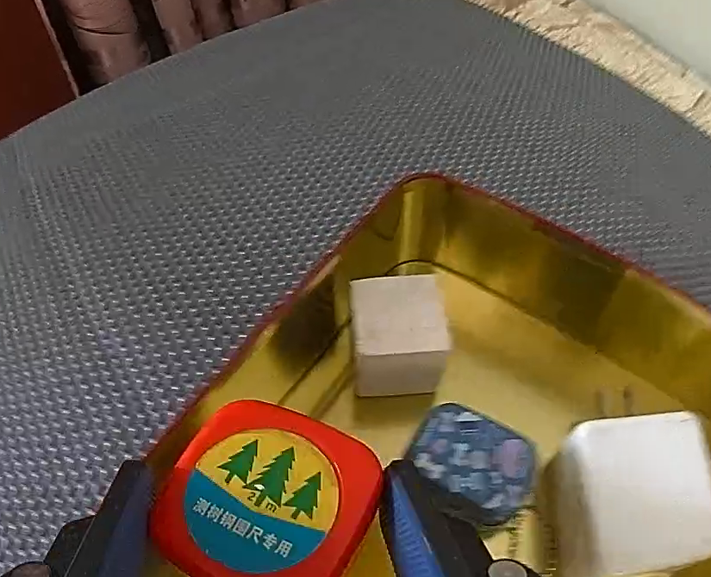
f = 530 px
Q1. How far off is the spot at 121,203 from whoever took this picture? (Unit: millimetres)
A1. 251 millimetres or so.

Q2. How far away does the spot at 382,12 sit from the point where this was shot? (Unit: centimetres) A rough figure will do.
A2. About 37 centimetres.

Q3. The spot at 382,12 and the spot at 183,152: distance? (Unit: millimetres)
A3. My estimate is 208 millimetres.

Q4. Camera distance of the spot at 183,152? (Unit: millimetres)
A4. The camera is 272 millimetres from the spot at 183,152.

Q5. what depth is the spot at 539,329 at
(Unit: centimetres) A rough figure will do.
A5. 20 centimetres from the camera.

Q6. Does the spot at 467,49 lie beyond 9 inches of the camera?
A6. Yes

